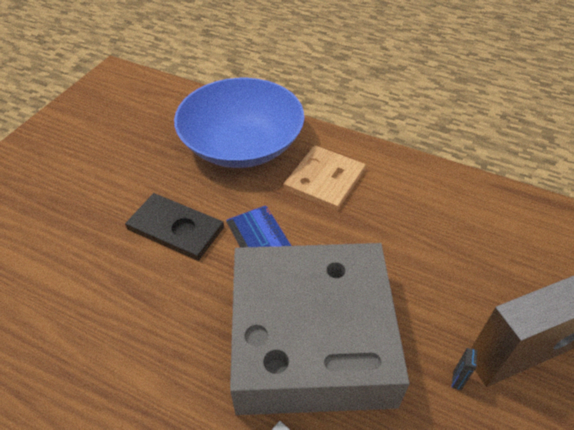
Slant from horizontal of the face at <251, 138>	0 degrees
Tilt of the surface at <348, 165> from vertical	90 degrees
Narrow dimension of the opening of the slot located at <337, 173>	1 cm
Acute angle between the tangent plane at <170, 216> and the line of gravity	90 degrees
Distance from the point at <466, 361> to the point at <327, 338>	12 cm
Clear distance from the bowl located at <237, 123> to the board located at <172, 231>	6 cm
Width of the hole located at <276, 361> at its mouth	2 cm
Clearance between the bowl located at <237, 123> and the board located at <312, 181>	3 cm
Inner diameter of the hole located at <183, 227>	3 cm
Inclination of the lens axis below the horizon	50 degrees
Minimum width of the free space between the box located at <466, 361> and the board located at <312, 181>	23 cm
